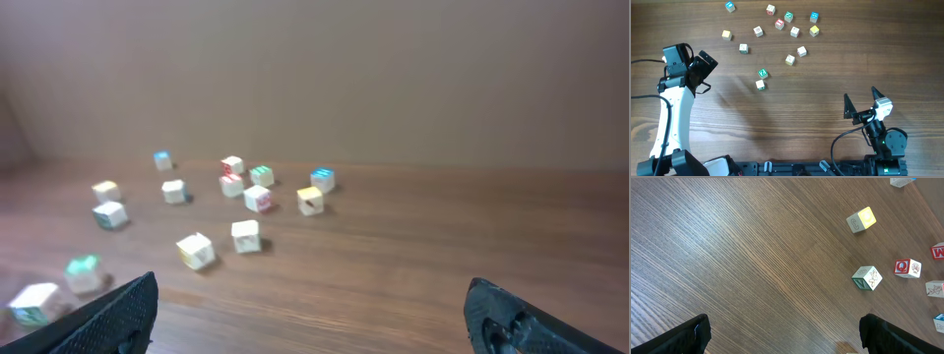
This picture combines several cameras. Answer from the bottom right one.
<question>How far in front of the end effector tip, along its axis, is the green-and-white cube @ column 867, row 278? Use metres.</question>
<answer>I'd say 0.153 metres.</answer>
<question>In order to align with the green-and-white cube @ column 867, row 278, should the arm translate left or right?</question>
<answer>My answer: right.</answer>
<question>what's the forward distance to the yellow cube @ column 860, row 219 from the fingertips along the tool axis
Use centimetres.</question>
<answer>19.9 centimetres or so.</answer>
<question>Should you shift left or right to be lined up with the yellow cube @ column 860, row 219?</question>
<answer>Right, I think.</answer>
